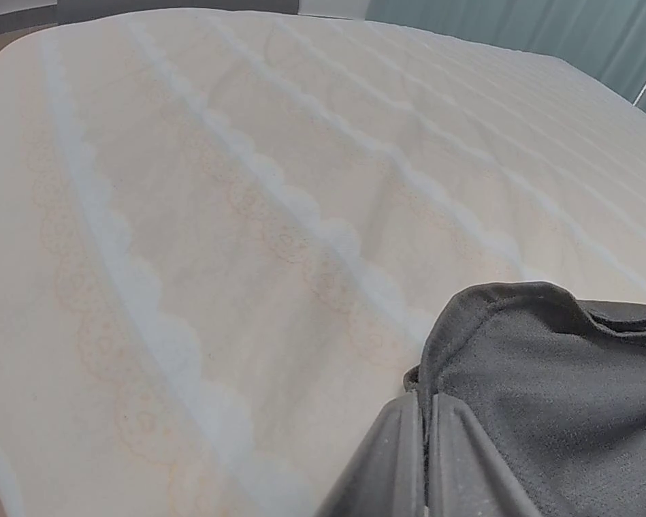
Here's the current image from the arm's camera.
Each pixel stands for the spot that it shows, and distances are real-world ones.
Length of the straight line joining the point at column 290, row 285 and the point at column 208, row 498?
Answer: 7.7 cm
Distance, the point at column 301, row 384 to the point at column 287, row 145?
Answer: 13.6 cm
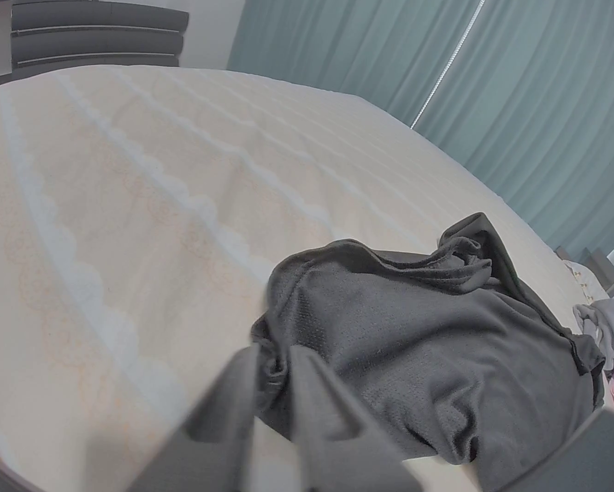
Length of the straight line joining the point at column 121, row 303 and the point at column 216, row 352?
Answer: 4.6 cm
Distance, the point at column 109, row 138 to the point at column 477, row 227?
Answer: 34.3 cm
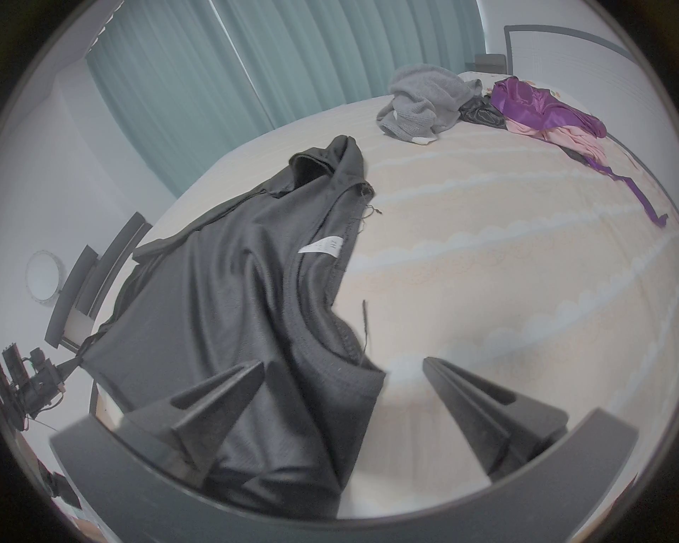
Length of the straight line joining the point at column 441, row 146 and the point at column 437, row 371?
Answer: 29.2 cm
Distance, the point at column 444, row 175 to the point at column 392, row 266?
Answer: 13.8 cm
